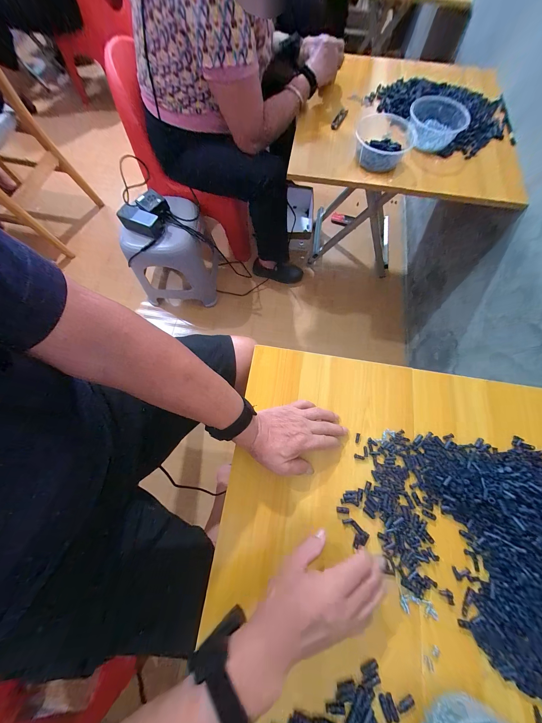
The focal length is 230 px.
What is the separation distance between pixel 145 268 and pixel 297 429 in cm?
88.6

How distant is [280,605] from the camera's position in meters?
0.242

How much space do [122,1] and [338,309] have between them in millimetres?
2357

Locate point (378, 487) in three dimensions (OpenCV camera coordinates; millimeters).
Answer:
(170, 198, 360)

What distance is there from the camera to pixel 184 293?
3.424 feet

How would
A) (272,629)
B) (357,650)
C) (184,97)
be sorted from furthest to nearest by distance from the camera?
(184,97) > (357,650) > (272,629)

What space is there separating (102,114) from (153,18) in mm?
1759

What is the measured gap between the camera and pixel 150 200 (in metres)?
0.827

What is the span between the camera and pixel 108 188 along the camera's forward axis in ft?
4.959

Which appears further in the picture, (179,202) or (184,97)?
(179,202)

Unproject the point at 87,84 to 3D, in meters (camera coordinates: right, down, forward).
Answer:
(-1.314, -1.989, 1.643)

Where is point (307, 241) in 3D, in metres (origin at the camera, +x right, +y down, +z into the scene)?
(0.181, -0.598, 1.144)

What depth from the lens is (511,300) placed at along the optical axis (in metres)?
0.590

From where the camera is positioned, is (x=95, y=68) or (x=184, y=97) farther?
(x=95, y=68)

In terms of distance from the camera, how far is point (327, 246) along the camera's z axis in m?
1.067

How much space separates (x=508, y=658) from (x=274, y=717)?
1.004 feet

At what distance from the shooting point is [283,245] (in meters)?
1.037

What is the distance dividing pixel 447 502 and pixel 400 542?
95 mm

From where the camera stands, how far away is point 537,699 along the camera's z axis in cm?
28.5

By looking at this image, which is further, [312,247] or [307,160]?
[312,247]

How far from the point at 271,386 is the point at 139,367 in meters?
0.248

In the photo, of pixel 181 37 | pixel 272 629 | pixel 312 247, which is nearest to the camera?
pixel 272 629

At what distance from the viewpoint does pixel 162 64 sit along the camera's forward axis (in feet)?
2.043
